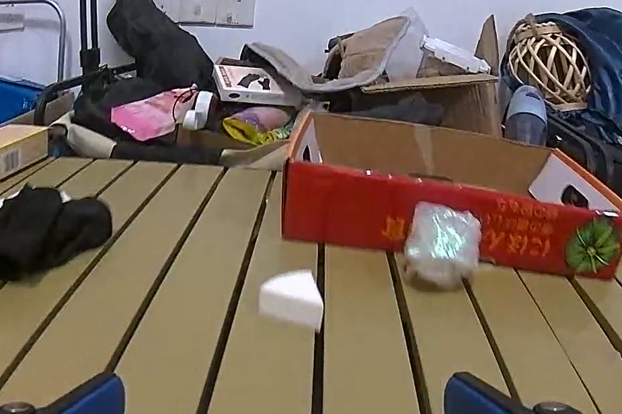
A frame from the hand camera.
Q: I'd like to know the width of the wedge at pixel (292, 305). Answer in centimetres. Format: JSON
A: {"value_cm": 4.4}
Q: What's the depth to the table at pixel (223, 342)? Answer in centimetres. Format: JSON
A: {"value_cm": 32.1}
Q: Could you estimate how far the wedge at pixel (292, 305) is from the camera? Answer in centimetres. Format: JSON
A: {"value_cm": 32.9}
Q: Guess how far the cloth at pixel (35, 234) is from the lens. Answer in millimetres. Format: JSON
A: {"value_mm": 354}
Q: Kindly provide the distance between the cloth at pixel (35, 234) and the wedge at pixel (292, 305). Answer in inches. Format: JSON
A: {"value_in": 8.1}
